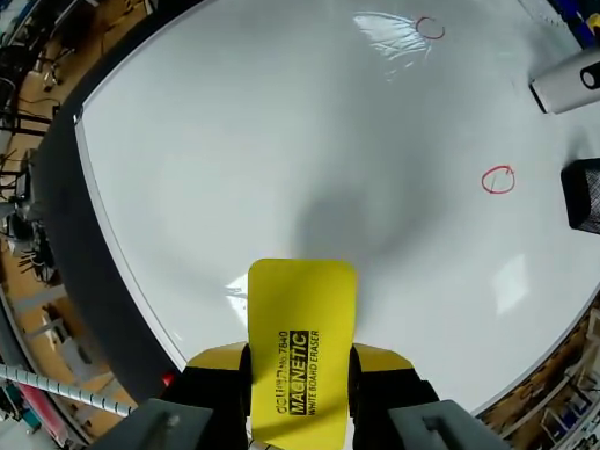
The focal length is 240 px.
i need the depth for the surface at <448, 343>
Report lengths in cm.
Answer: Looks like 17.6 centimetres.
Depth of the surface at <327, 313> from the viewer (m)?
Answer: Somewhere near 0.096 metres.
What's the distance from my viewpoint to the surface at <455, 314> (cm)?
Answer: Depth: 17.4 centimetres.
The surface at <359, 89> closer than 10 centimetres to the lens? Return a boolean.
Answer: false
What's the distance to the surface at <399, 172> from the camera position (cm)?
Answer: Around 17.0 centimetres.
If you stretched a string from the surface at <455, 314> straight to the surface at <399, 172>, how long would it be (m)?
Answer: Looks like 0.134 metres.
